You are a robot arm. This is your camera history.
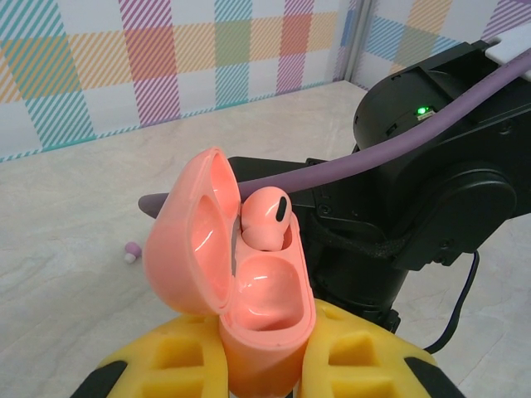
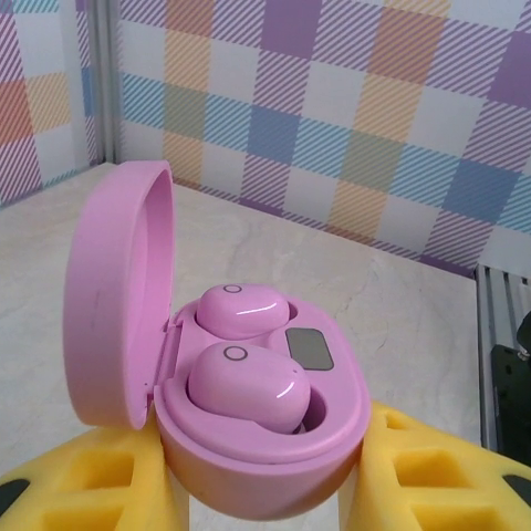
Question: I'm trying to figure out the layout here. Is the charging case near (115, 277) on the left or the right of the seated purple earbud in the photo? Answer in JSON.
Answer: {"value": "left"}

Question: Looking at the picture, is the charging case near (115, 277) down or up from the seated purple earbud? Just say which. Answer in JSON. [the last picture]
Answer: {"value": "up"}

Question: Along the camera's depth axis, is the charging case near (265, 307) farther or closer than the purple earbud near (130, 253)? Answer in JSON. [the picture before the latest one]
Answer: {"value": "closer"}

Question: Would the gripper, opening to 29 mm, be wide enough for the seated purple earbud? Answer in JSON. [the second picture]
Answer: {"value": true}

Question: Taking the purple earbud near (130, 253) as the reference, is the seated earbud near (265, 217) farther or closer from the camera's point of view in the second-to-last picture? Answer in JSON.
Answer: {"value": "closer"}

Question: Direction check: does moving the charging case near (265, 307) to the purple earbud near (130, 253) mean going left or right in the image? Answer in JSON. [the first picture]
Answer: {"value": "left"}

